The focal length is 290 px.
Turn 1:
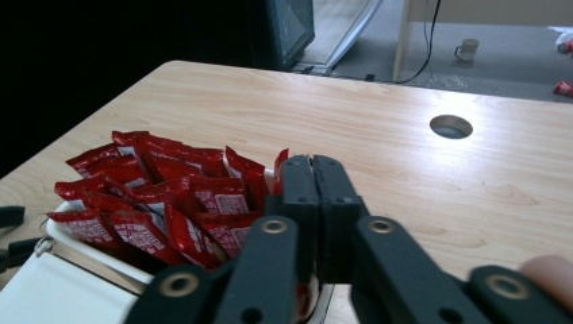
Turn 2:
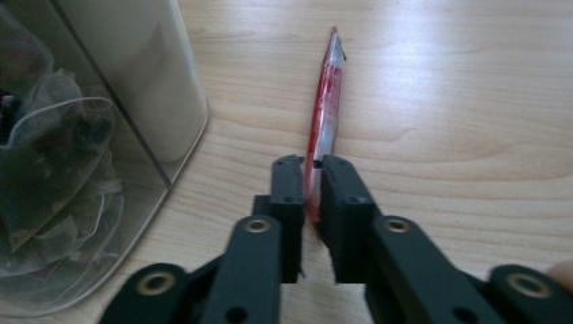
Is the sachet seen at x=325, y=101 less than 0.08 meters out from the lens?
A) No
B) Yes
A
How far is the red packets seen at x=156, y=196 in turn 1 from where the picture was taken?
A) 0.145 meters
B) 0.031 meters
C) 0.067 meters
A
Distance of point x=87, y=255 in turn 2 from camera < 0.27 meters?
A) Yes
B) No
A
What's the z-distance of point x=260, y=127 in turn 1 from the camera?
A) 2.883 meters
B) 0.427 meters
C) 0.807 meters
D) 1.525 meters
B
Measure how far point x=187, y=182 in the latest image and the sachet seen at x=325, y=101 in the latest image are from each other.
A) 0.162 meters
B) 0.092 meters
B
